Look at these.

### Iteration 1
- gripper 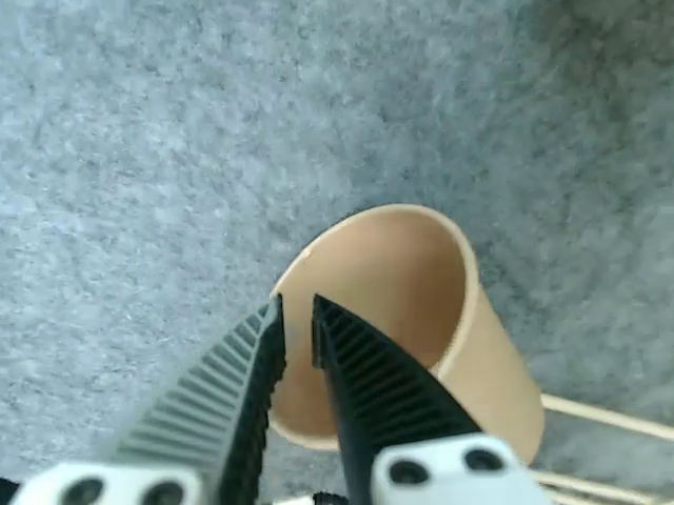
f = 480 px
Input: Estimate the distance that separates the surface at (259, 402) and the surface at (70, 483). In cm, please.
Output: 3.9 cm.

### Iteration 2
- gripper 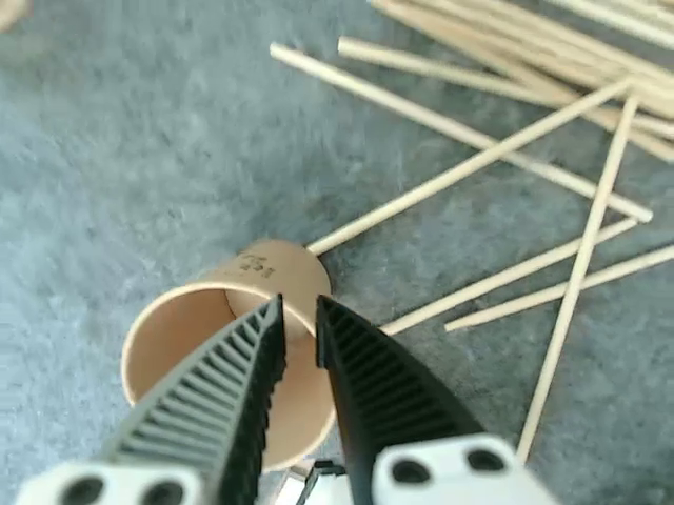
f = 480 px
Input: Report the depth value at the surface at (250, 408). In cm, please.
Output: 9.3 cm.
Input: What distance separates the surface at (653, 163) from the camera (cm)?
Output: 21.4 cm.

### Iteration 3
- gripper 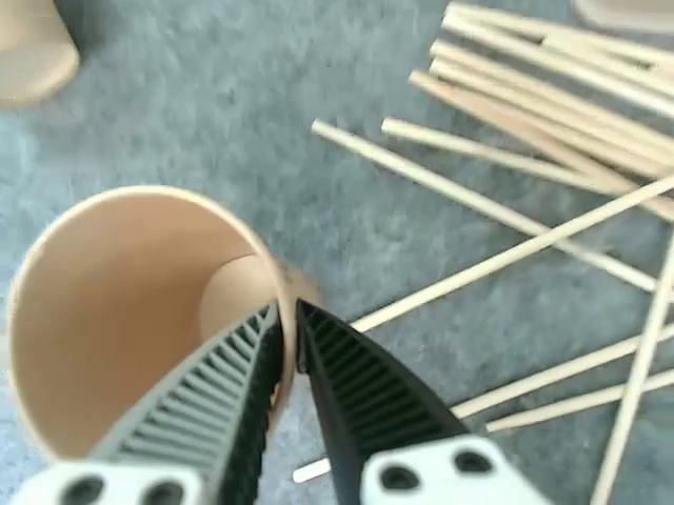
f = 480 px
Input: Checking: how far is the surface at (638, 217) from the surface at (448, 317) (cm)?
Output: 8.7 cm.
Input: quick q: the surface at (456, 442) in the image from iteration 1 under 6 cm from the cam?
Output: No.
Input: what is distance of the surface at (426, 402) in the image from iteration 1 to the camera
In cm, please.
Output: 9.1 cm.

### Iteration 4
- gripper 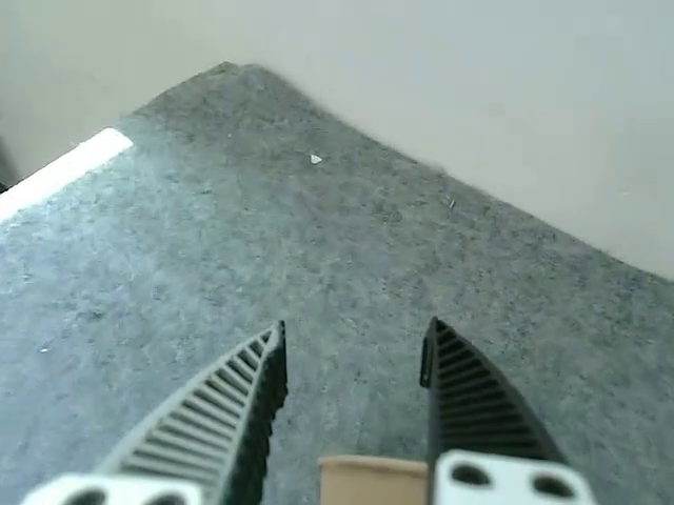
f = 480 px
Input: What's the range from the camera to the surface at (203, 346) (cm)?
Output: 27.9 cm.

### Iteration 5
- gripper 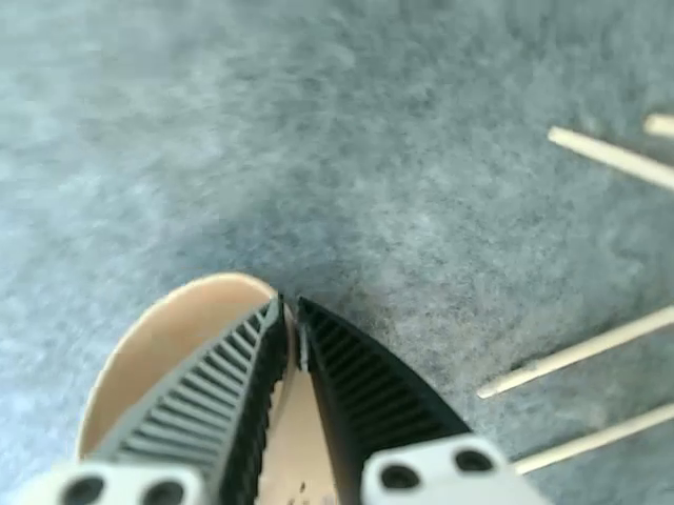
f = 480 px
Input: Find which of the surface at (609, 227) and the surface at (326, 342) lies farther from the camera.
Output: The surface at (609, 227).
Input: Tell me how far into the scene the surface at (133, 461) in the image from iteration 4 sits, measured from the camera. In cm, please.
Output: 7.9 cm.
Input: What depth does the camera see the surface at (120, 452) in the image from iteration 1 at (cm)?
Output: 8.2 cm.
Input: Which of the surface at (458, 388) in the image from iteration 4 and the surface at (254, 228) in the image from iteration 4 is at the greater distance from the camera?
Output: The surface at (254, 228) in the image from iteration 4.
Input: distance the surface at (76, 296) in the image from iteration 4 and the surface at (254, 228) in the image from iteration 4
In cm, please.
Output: 11.4 cm.
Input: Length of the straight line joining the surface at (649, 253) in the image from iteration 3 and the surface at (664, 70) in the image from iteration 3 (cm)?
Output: 7.3 cm.
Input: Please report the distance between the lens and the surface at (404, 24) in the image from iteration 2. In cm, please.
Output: 20.6 cm.
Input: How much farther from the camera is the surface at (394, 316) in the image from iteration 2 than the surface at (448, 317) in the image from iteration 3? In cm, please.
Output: 3.1 cm.
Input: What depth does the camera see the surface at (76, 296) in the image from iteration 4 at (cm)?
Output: 28.8 cm.
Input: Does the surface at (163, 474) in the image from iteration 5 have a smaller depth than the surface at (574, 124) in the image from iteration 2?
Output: Yes.
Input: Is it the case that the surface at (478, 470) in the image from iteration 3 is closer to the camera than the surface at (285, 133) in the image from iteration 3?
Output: Yes.
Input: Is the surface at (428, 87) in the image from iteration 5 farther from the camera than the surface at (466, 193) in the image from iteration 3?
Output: No.
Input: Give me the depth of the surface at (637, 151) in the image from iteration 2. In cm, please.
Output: 21.3 cm.
